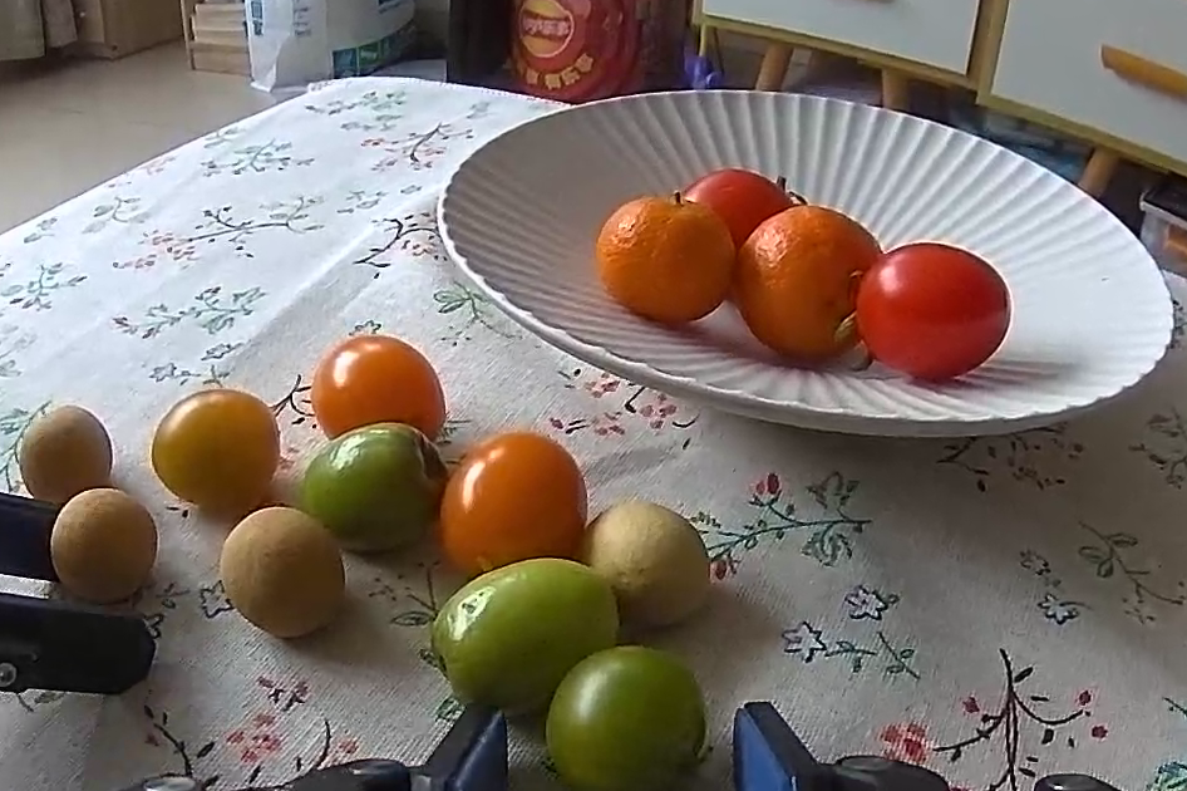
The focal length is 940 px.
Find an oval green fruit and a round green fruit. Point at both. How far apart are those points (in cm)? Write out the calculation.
Oval green fruit: pixel (523, 634), depth ≈ 15.9 cm
Round green fruit: pixel (628, 723), depth ≈ 14.6 cm
Difference in the image plane ≈ 2.2 cm
Depth difference = 15.9 − 14.6 = 1.3 cm
Distance = √(difference in the image plane² + depth difference²) = √(2.2² + 1.3²) = 2.6 cm
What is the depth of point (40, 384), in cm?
24.8
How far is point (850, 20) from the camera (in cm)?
100.6
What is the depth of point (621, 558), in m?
0.178
